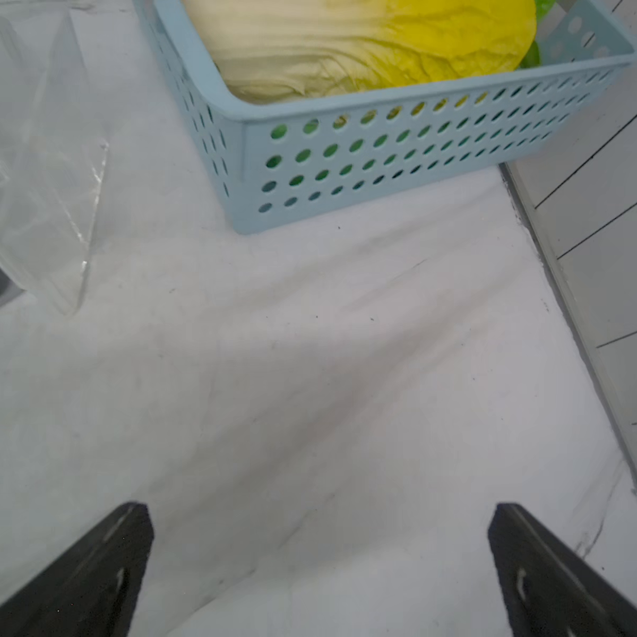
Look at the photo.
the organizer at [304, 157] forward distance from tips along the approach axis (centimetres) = 12
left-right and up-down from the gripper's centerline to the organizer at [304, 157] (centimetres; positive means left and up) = +1, +8
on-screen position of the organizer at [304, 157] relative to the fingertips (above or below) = above
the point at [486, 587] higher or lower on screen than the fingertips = lower
